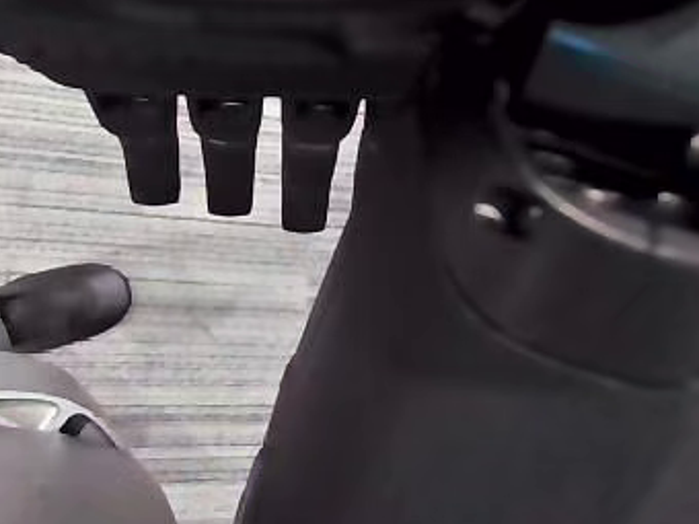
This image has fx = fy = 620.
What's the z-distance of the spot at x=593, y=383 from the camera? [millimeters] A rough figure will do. 71mm
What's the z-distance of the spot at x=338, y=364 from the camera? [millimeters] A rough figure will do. 89mm
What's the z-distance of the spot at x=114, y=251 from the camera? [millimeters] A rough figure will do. 541mm
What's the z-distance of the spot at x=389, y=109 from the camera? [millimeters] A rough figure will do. 74mm
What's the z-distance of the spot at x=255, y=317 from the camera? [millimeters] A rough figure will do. 614mm
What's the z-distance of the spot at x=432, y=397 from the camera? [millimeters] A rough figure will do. 80mm
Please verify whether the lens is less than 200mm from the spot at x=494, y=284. yes
